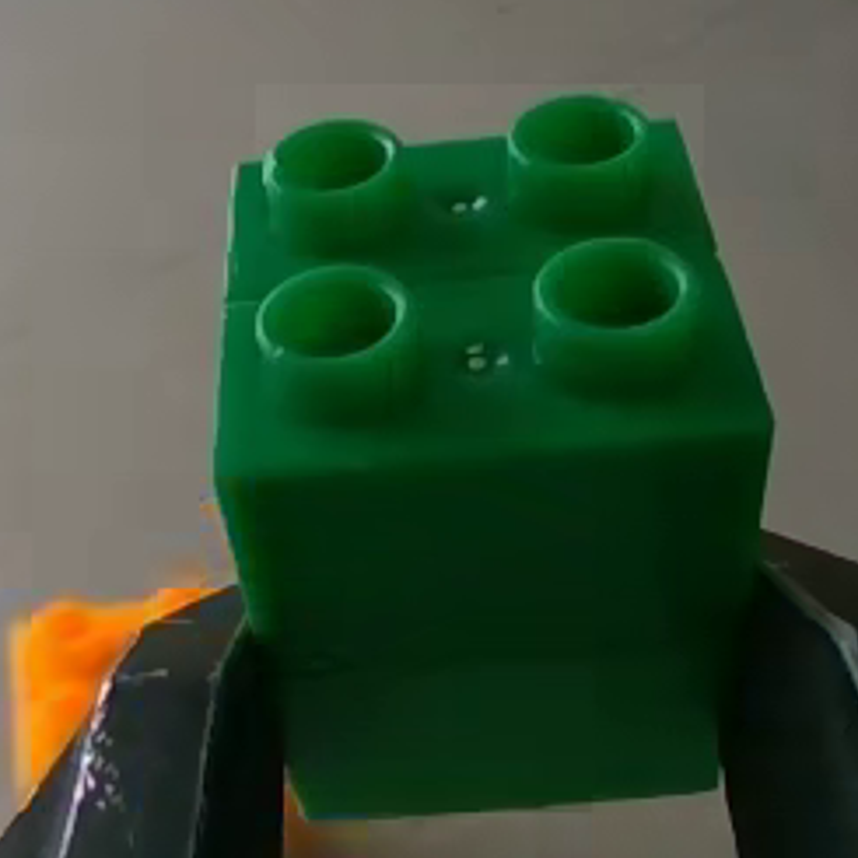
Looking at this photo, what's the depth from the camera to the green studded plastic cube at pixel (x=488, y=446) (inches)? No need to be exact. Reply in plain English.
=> The green studded plastic cube at pixel (x=488, y=446) is at a depth of 3 in.
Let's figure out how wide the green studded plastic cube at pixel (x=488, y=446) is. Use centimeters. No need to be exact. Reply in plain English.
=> A grasp on the green studded plastic cube at pixel (x=488, y=446) requires a jaw opening of about 3 cm.
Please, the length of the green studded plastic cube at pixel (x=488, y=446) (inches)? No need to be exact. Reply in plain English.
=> Measured along its longest side, the green studded plastic cube at pixel (x=488, y=446) is about 2 in.
